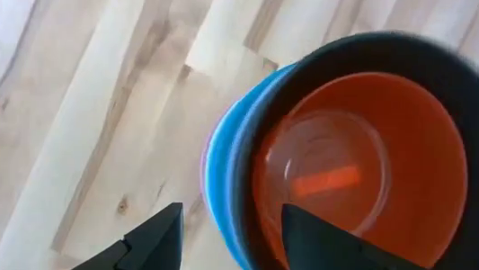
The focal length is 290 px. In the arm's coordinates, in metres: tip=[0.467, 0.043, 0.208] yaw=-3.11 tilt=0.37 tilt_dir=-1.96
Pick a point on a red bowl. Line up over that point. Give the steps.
Red bowl: pixel (357, 171)
Spot straight below the gripper: (222, 207)
Error right in the picture ≈ 0.099 m
Error up in the picture ≈ 0.014 m
Picture right, in the arm's axes = (cos(yaw), sin(yaw)) = (cos(-3.11), sin(-3.11)) = (-1.000, -0.032)
Picture up, in the arm's axes = (-sin(yaw), cos(yaw)) = (0.032, -1.000)
Move = error right · picture right + error up · picture up = 0.099 · (-1.000, -0.032) + 0.014 · (0.032, -1.000) = (-0.099, -0.017) m
New position = tip + move = (0.467, 0.043) + (-0.099, -0.017) = (0.368, 0.026) m
Distance to move = √((-0.099)² + (-0.017)²) = 0.100 m
Already lined up (within 0.02 m)? 0.100 ≥ 0.02, so no
